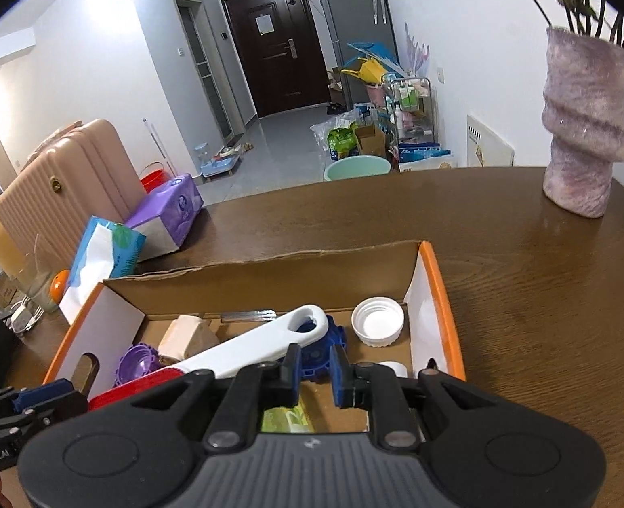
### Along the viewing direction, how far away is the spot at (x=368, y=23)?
Roughly 2.04 m

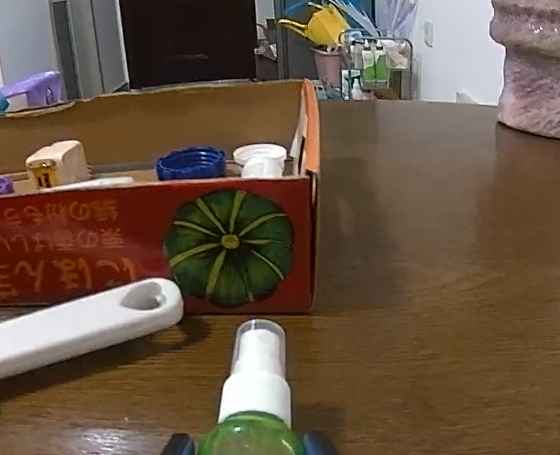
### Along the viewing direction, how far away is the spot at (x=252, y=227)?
Roughly 0.24 m

